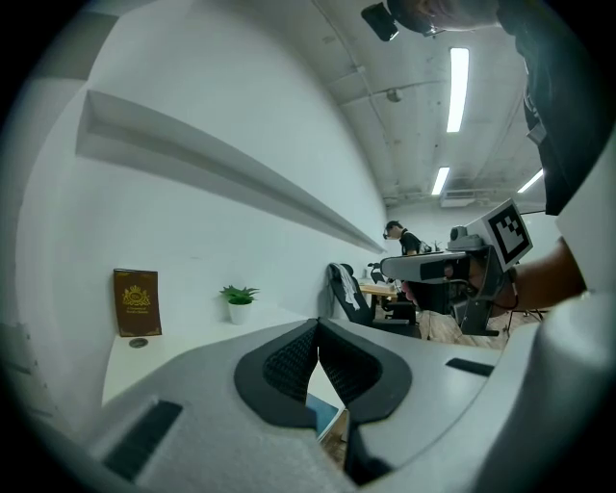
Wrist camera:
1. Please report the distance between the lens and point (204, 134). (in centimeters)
Roughly 38.0 cm.
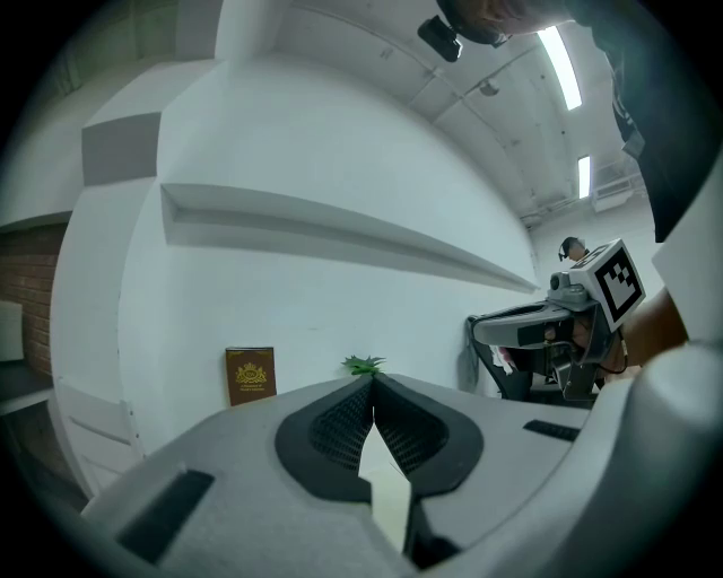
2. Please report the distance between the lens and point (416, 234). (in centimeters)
Roughly 83.1 cm.
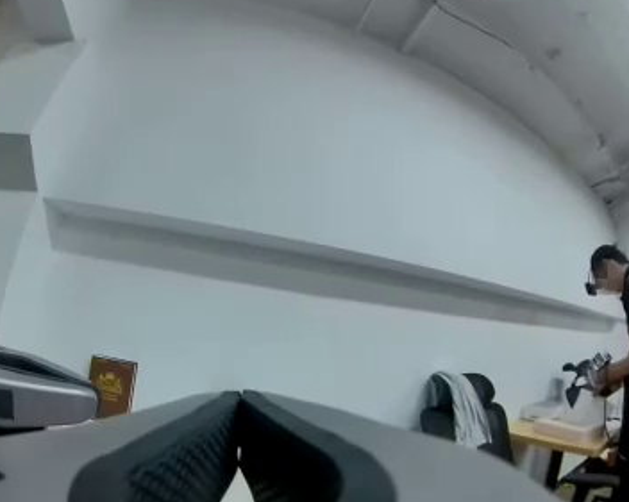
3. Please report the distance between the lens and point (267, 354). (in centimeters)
Roughly 94.8 cm.
